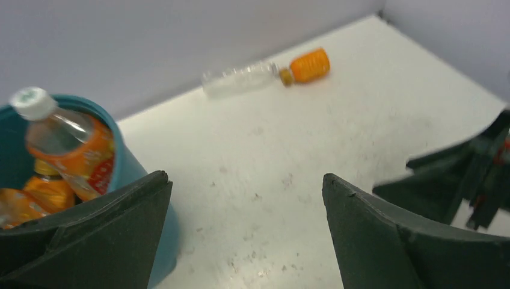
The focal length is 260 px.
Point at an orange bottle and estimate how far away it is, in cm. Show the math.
Location: (308, 66)
Endpoints: (281, 80), (327, 59)
Size in pixels = sqrt((327 - 281)**2 + (80 - 59)**2) = 51 px
True size ~ 11.8 cm
Depth = focal length * true size / size in pixels = 260 * 11.8 / 51 = 60.2 cm
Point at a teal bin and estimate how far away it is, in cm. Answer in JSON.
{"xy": [16, 161], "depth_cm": 33.9}
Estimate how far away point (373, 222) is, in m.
0.084
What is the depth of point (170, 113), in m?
0.651
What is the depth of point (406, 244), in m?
0.066
